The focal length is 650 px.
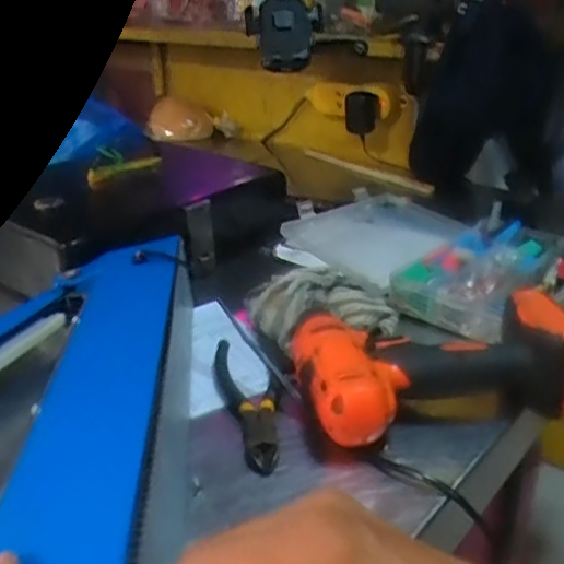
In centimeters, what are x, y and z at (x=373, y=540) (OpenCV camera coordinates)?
(3.0, 8.5, 21.3)

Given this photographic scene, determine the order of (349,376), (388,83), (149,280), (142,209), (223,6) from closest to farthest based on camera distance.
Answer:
(349,376) < (149,280) < (142,209) < (388,83) < (223,6)

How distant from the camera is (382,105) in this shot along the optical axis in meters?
0.963

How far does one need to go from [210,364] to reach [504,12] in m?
0.566

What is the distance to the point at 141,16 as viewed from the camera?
3.784 ft

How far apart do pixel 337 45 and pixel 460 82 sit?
182 millimetres

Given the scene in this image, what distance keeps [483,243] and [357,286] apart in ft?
0.455

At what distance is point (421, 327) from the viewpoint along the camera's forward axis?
0.561 meters

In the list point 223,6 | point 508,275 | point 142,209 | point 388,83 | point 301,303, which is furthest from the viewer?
point 223,6

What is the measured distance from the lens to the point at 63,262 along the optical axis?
0.553m

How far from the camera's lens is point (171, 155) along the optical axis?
788mm

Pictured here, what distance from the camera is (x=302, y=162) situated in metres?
1.095

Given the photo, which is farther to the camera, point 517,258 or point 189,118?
point 189,118

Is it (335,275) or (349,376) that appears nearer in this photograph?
(349,376)

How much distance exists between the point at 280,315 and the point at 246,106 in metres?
0.732

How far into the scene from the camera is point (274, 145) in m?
1.151

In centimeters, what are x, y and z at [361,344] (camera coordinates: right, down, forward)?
(5.3, 4.2, 43.7)

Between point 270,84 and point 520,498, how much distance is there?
93.2 centimetres

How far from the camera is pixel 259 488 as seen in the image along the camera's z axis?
1.263ft

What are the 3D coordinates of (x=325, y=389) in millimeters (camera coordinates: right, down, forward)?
(27, 67, 405)

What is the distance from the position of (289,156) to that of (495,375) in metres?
0.767

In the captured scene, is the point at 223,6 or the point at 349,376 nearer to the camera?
the point at 349,376

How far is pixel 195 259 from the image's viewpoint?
644mm
